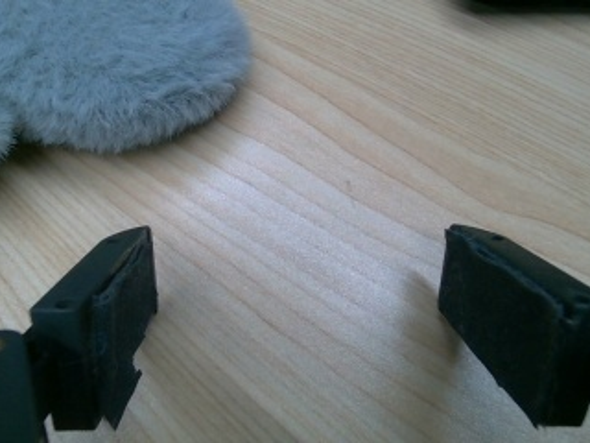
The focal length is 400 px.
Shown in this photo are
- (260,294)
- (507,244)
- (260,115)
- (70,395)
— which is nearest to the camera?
(70,395)

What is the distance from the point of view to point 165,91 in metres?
0.114

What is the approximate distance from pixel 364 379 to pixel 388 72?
106 millimetres

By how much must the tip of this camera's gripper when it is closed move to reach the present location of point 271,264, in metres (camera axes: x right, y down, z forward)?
(-0.006, 0.005, -0.004)

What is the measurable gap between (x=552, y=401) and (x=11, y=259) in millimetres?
125

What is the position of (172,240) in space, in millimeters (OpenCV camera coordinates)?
(-35, 5, 110)

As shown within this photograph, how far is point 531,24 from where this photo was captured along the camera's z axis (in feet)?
0.546

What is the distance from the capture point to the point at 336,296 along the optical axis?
106mm

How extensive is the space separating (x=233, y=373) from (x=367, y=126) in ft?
0.289

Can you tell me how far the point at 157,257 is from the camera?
10.8cm

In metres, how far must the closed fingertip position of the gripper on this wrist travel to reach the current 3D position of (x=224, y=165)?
0.034

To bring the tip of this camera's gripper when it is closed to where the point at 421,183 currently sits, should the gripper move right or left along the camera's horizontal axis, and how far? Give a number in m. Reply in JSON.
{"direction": "right", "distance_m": 0.039}

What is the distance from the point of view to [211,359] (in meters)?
0.096

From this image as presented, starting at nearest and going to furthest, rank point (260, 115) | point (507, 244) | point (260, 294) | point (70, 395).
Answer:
1. point (70, 395)
2. point (507, 244)
3. point (260, 294)
4. point (260, 115)

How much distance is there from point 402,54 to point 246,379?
128 millimetres

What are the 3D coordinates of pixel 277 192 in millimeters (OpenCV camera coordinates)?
(-6, -9, 121)

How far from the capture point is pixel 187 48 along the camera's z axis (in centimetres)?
11.9

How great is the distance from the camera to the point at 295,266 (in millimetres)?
110

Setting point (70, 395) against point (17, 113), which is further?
point (17, 113)

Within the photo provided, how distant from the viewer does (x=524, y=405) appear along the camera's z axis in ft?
0.225

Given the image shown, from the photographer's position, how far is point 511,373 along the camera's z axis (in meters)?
0.072

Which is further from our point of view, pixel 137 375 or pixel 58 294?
pixel 137 375

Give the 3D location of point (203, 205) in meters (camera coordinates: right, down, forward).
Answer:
(-0.027, -0.005, 0.116)

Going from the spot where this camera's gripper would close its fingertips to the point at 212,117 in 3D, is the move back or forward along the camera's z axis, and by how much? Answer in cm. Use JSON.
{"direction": "forward", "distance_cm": 2.0}

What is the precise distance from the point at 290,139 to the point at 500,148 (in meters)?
0.068

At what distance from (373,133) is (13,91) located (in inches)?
4.25
